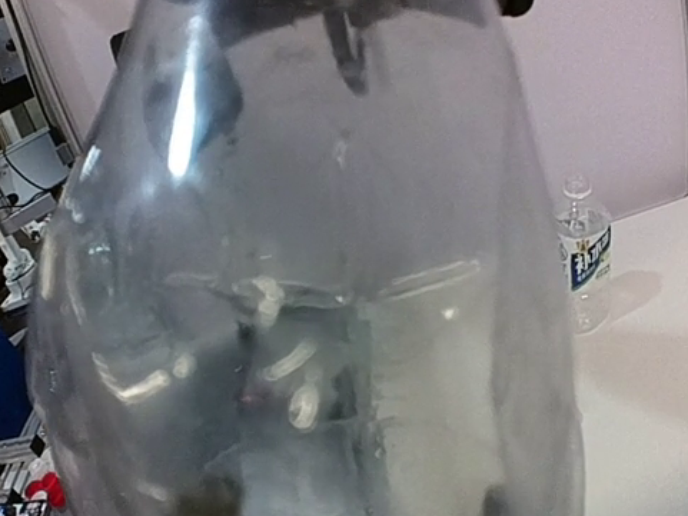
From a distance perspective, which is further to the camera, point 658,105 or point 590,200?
point 658,105

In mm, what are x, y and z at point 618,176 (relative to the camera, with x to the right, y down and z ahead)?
(481, -145, 757)

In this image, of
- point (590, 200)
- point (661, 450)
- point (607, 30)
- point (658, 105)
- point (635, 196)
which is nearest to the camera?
point (661, 450)

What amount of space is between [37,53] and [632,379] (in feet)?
2.90

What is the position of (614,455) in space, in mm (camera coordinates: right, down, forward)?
(261, 191, 395)

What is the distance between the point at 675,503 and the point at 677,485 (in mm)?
20

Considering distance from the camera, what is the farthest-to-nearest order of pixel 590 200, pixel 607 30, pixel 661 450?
1. pixel 607 30
2. pixel 590 200
3. pixel 661 450

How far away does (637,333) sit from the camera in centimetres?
51.5

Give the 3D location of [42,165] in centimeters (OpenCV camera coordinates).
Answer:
(-51.5, -15.9, 71.4)

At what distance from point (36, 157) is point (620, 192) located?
1017 mm

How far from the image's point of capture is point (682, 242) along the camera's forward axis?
0.62 meters

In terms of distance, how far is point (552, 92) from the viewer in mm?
678

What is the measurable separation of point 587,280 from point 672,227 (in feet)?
0.98

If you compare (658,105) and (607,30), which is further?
(658,105)

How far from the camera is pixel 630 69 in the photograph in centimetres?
66.6

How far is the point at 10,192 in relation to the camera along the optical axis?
70.8 cm

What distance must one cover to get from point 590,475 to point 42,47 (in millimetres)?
874

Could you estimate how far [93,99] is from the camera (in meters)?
0.63

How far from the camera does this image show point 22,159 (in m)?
0.69

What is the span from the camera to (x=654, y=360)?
470 millimetres

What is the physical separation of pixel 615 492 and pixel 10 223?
0.95m

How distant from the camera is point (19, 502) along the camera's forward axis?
515 mm
